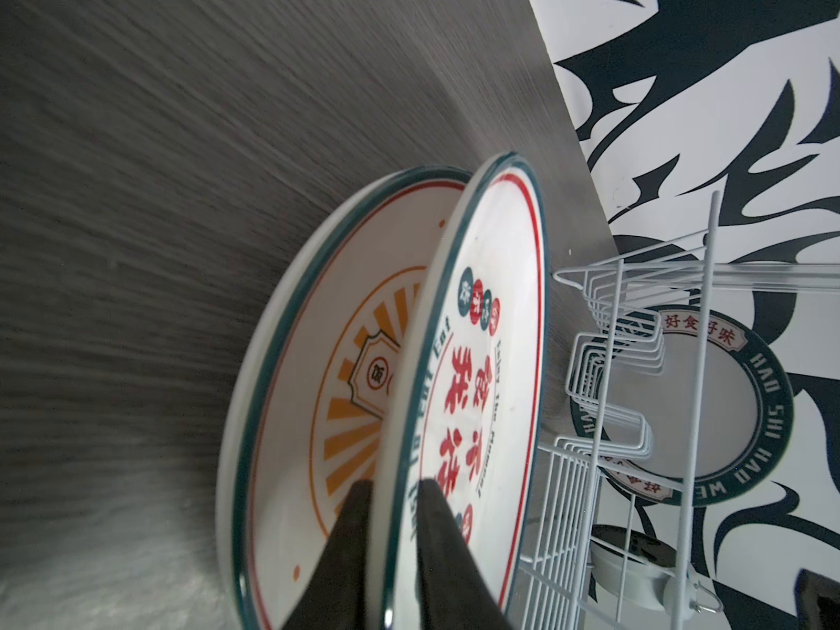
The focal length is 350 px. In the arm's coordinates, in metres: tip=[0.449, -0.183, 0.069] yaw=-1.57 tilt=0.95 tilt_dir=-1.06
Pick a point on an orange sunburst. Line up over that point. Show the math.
Orange sunburst: pixel (345, 392)
Going straight down, the gripper lands at: (309, 461)
Offset right in the image ≈ 0.017 m
Offset up in the image ≈ 0.018 m
Image right, in the arm's axes = (cos(yaw), sin(yaw)) = (cos(-1.57), sin(-1.57)) = (0.001, -1.000)
Image up, in the arm's axes = (-sin(yaw), cos(yaw)) = (1.000, 0.001)
Move = offset right × image right + offset up × image up = 0.017 × (0.001, -1.000) + 0.018 × (1.000, 0.001) = (0.018, -0.017) m
Goal = tip + move = (0.449, -0.183) + (0.018, -0.017) = (0.467, -0.200) m
Distance to move = √(0.018² + (-0.017)²) = 0.025 m
Already lined up (within 0.02 m)? 0.025 ≥ 0.02, so no
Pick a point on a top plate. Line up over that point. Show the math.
Top plate: pixel (492, 355)
Going straight down, the gripper lands at: (309, 461)
Offset right in the image ≈ 0.097 m
Offset up in the image ≈ 0.021 m
Image right, in the arm's axes = (cos(yaw), sin(yaw)) = (cos(-1.57), sin(-1.57)) = (0.001, -1.000)
Image up, in the arm's axes = (-sin(yaw), cos(yaw)) = (1.000, 0.001)
Move = offset right × image right + offset up × image up = 0.097 × (0.001, -1.000) + 0.021 × (1.000, 0.001) = (0.021, -0.097) m
Goal = tip + move = (0.449, -0.183) + (0.021, -0.097) = (0.470, -0.280) m
Distance to move = √(0.021² + (-0.097)²) = 0.099 m
Already lined up (within 0.02 m)? 0.099 ≥ 0.02, so no
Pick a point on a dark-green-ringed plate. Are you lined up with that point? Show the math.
Dark-green-ringed plate: pixel (749, 408)
Going straight down, the gripper lands at: (309, 461)
Offset right in the image ≈ 0.349 m
Offset up in the image ≈ -0.048 m, after correcting for the viewing angle (in raw pixels, the point is above the landing spot)
Image right, in the arm's axes = (cos(yaw), sin(yaw)) = (cos(-1.57), sin(-1.57)) = (0.001, -1.000)
Image up, in the arm's axes = (-sin(yaw), cos(yaw)) = (1.000, 0.001)
Move = offset right × image right + offset up × image up = 0.349 × (0.001, -1.000) + (-0.048) × (1.000, 0.001) = (-0.048, -0.349) m
Goal = tip + move = (0.449, -0.183) + (-0.048, -0.349) = (0.401, -0.532) m
Distance to move = √((-0.048)² + (-0.349)²) = 0.352 m
Lined up (within 0.02 m)? 0.352 ≥ 0.02, so no
